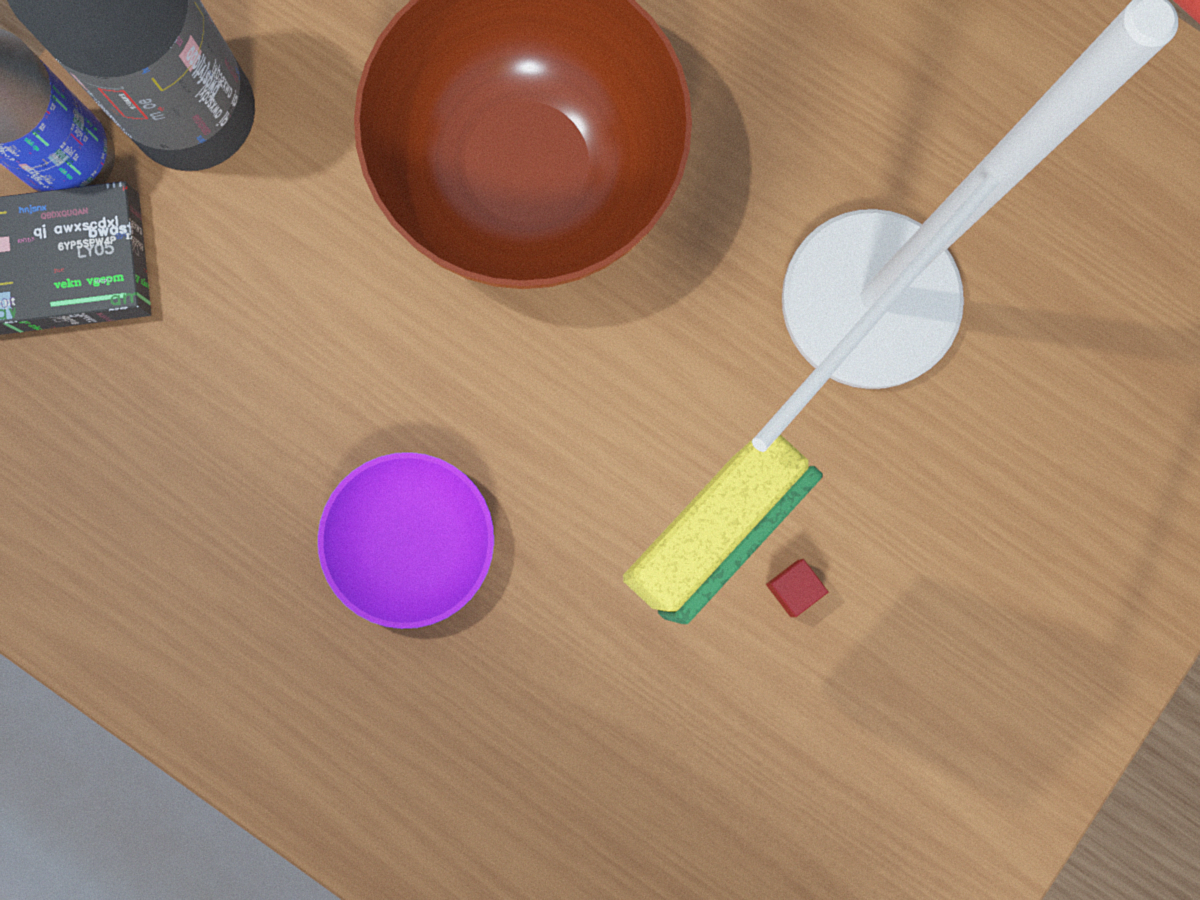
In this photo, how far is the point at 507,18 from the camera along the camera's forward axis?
814 mm

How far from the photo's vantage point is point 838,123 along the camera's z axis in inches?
33.39

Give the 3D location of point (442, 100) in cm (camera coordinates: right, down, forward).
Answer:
(-9.2, -20.3, 82.8)

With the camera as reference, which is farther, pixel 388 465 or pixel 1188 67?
pixel 1188 67

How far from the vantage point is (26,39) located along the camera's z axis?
1806 millimetres

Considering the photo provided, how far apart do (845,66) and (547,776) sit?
0.452 m

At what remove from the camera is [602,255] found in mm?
795

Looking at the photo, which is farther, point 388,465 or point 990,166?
point 388,465

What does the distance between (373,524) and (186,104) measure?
0.249 m

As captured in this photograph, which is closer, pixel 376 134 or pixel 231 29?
pixel 376 134

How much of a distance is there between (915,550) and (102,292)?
1.590 feet

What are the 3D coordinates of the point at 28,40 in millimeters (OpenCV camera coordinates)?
(-725, -520, 1806)

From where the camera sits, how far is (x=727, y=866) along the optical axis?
800mm

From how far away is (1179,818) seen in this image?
1.735m

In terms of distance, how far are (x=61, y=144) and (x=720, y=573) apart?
1.540ft

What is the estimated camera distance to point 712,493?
19.88 inches

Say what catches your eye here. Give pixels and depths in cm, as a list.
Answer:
- cube (797, 588): 79.4 cm
- bowl (405, 540): 81.1 cm

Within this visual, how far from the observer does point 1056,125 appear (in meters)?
0.507
